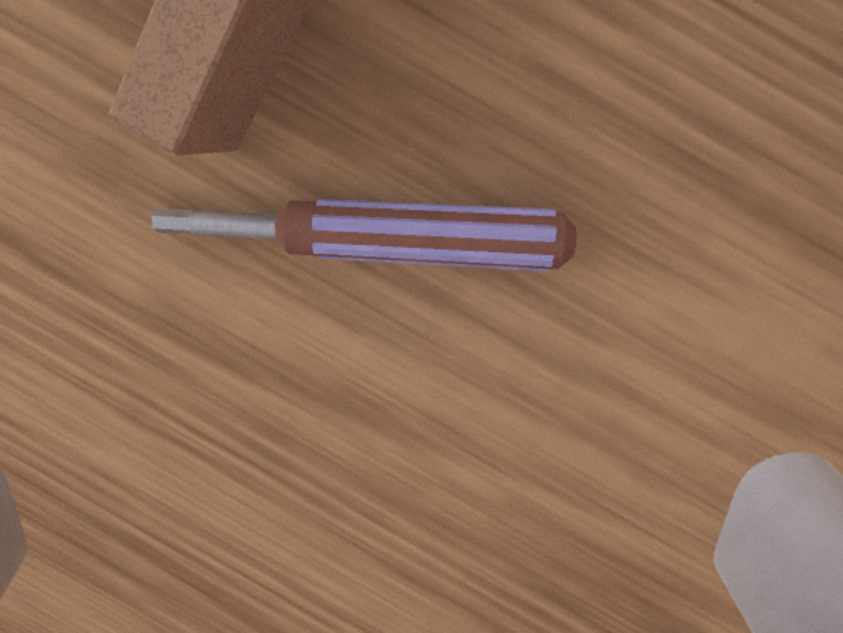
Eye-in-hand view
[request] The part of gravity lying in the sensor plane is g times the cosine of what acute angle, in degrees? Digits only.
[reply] 74
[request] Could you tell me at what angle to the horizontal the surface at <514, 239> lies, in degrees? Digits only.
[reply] 7
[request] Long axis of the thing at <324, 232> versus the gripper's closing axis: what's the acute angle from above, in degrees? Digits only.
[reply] 1
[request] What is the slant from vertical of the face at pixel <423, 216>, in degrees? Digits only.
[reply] 37
